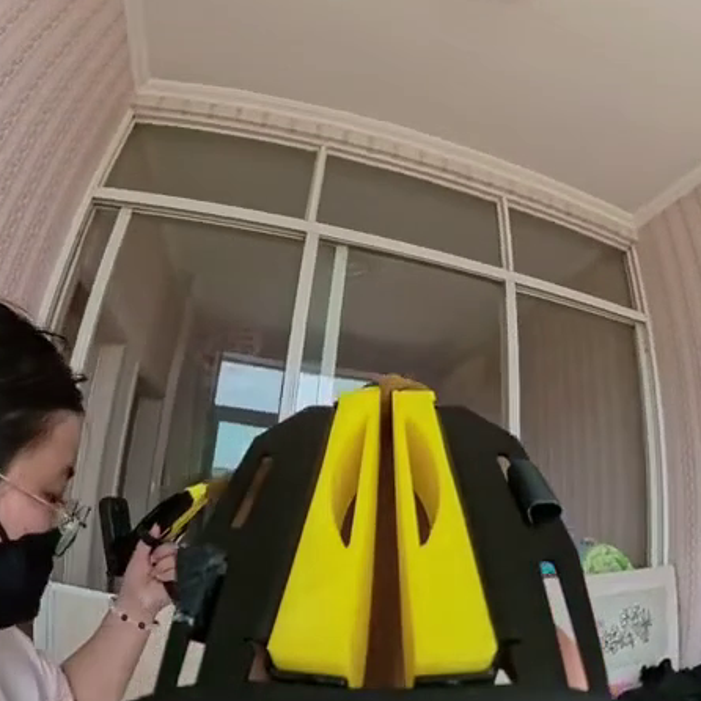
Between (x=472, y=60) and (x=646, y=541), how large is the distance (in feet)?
8.97

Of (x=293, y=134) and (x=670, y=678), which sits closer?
(x=670, y=678)

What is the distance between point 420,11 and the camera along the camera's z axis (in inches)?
62.75

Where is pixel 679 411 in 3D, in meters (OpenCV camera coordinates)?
(1.908, 0.321, 2.096)

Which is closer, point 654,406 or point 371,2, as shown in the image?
point 371,2

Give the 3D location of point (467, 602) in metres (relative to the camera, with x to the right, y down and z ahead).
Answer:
(0.018, 0.040, 0.061)

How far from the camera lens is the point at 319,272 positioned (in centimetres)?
212.8

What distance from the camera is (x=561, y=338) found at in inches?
93.57

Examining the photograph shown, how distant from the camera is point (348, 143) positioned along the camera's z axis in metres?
2.28

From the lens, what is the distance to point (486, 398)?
218.2cm

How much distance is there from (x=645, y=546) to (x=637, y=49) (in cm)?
262.3

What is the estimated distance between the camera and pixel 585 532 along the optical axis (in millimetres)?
2034

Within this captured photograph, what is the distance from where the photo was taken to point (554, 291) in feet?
7.82

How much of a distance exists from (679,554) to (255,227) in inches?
112.35

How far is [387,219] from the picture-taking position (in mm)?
2285

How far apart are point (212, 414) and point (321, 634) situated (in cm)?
196.3

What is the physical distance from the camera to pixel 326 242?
216.4 cm

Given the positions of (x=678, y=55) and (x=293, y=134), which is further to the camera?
(x=293, y=134)

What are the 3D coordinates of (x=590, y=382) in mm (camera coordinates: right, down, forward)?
(1404, 172, 2340)

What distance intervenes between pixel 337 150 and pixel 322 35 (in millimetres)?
638

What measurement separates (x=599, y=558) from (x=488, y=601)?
2535mm
